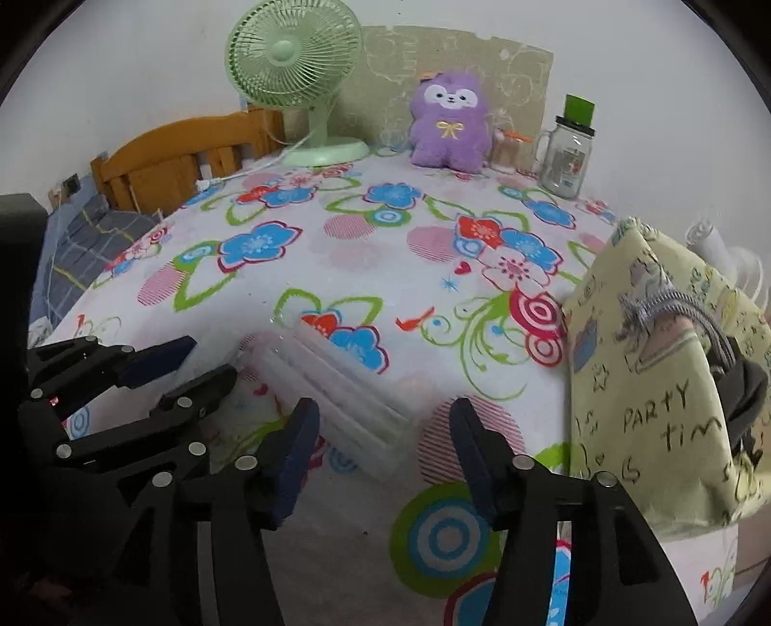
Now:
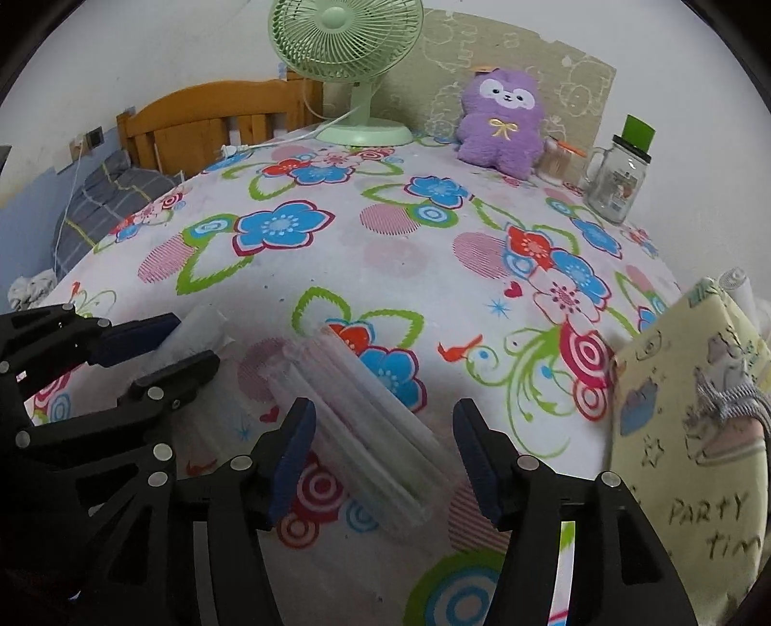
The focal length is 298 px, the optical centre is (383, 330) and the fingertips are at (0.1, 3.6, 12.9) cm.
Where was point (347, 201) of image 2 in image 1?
[313, 216]
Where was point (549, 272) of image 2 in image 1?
[498, 249]
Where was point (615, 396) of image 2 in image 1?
[568, 343]
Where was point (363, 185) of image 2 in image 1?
[326, 200]
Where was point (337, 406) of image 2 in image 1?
[314, 379]
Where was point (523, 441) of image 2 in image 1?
[479, 388]
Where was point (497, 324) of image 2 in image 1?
[448, 297]
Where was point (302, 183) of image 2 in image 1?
[272, 206]
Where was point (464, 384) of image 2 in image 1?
[421, 346]
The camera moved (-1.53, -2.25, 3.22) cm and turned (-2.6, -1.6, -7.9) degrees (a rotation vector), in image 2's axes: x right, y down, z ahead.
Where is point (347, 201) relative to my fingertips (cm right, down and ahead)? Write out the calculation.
In image 1: (313, 216)
Lens distortion: too large to triangulate
Depth ≈ 26.5 cm
Right of the camera ≈ -3.4 cm
Down from the camera ≈ -12.4 cm
From the fingertips = (right, down, depth) − fingertips = (-3.4, -12.4, 26.5) − (0.1, 3.6, 12.9) = (-3.5, -16.0, 13.6) cm
Between the fingers? no
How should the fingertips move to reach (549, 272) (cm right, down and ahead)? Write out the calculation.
In image 1: (498, 249)
Lens distortion: too large to triangulate
Depth ≈ 22.5 cm
Right of the camera ≈ 14.4 cm
Down from the camera ≈ -5.0 cm
From the fingertips = (right, down, depth) − fingertips = (14.4, -5.0, 22.5) − (0.1, 3.6, 12.9) = (14.3, -8.6, 9.6) cm
Between the fingers? no
